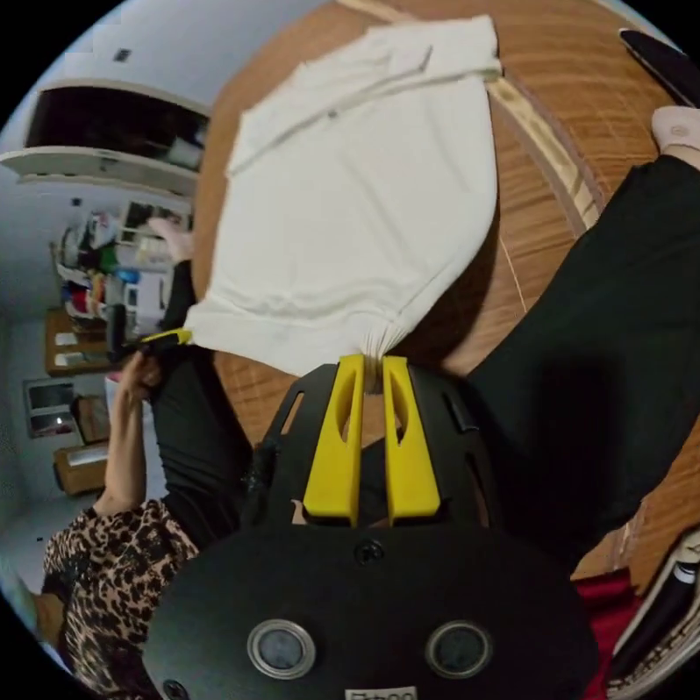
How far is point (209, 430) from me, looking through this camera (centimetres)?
50.6
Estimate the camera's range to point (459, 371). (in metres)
0.263
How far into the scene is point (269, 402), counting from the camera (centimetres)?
47.1
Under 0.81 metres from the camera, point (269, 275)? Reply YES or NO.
YES
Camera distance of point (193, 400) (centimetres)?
52.5
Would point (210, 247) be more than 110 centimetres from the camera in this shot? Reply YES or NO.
NO
